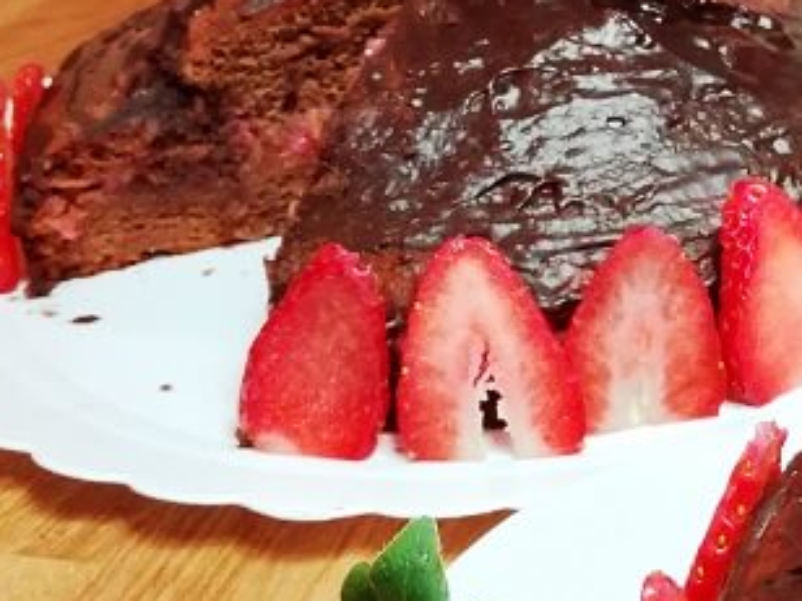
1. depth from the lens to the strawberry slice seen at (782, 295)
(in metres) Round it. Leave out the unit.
0.47
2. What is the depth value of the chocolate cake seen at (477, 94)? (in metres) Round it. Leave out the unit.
0.49
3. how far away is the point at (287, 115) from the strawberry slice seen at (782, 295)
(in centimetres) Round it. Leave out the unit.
15
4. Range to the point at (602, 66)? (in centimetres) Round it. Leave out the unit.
50
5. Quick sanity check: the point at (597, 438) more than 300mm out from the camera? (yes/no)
Yes.
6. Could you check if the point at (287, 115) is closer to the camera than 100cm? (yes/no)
Yes.
